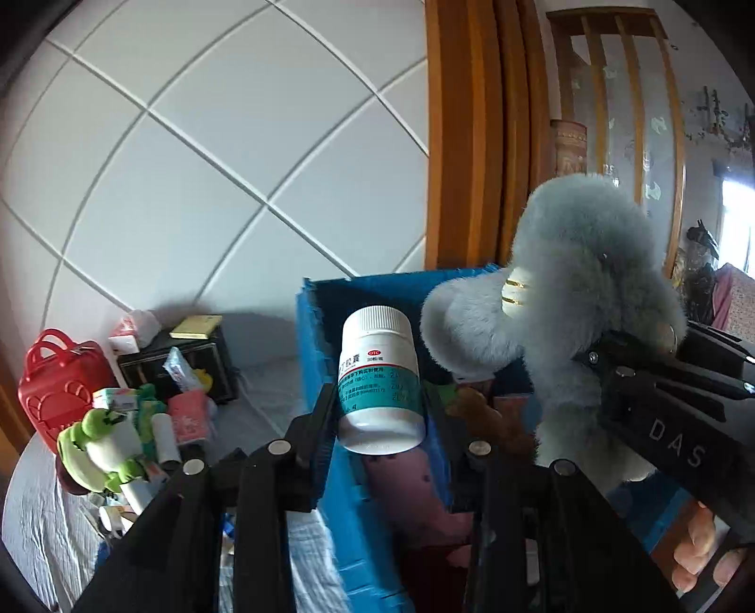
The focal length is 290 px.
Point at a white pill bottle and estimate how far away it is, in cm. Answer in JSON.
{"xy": [381, 420], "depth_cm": 9.6}
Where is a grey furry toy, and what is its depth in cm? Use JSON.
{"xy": [583, 275], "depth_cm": 9.8}
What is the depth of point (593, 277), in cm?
9.8
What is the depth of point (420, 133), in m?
0.70
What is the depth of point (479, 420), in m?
0.35
